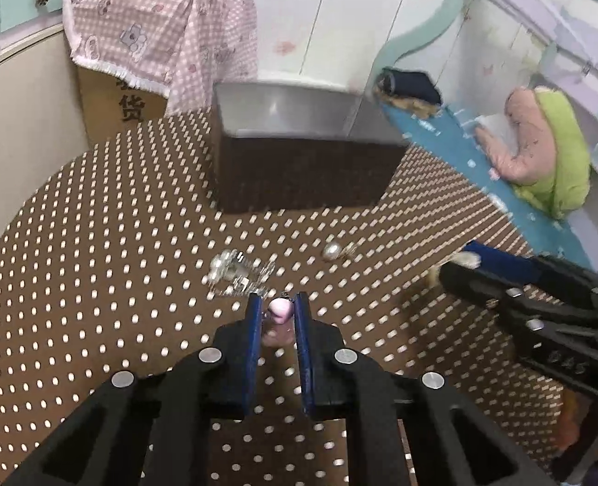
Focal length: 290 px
Query: How far does the camera sit from the pearl stud earring at (332, 251)? (Unit: inches)
Result: Approx. 7.6 inches.
Query: How far does the camera sit from the open dark box at (302, 179)? (Unit: inches)
Result: Approx. 7.8 inches.
Query: How far does the camera sit from point (314, 10)? (Unit: inches)
Result: Approx. 42.9 inches.
Query: How far does the camera sit from the round table at (94, 289)? (Unit: inches)
Result: Approx. 5.5 inches.
